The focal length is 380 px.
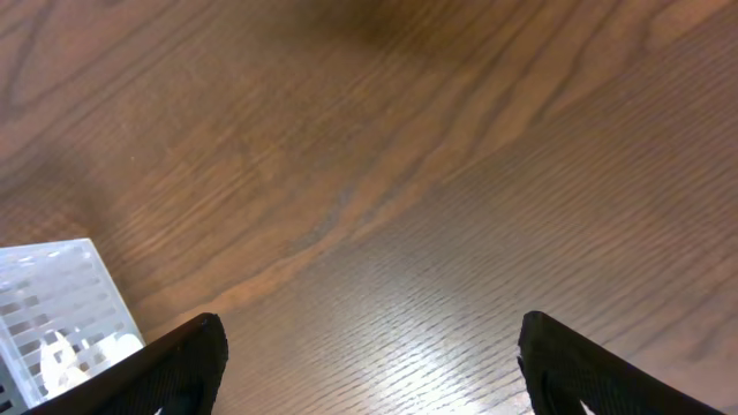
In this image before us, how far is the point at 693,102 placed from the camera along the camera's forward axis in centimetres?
21.9

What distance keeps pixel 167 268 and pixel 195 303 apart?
36 mm

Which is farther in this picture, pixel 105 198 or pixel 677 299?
pixel 105 198

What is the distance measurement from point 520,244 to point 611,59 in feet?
0.41

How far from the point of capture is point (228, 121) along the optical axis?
10.70 inches

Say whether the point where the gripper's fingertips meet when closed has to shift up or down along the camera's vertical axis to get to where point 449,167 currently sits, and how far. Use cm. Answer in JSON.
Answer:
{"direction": "up", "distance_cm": 6.0}

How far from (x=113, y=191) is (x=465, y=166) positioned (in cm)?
27.0

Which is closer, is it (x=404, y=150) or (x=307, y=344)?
(x=404, y=150)

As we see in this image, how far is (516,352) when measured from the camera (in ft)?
0.83

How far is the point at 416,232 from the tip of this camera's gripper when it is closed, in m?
0.17

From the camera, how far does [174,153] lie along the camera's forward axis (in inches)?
11.10

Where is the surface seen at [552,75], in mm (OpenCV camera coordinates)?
(117, -81, 231)

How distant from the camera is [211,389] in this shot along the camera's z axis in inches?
3.48

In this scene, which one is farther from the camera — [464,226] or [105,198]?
[105,198]

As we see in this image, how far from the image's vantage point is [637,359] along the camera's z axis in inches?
9.42

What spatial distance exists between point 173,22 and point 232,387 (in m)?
0.28

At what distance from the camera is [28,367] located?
0.22 meters

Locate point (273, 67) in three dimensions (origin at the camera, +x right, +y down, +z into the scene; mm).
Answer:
(-64, -97, 262)

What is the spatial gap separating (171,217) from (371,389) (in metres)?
0.20

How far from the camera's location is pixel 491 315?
0.829ft

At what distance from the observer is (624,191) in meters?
0.23

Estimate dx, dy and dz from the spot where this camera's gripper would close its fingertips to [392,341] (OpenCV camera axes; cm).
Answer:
(1.9, 6.2, 17.2)

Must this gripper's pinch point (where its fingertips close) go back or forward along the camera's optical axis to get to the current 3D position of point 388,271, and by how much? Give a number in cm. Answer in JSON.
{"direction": "forward", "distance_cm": 16.7}

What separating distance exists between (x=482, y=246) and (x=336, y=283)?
105 mm

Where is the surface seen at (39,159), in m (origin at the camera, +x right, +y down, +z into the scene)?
(-0.267, -0.038, 0.304)
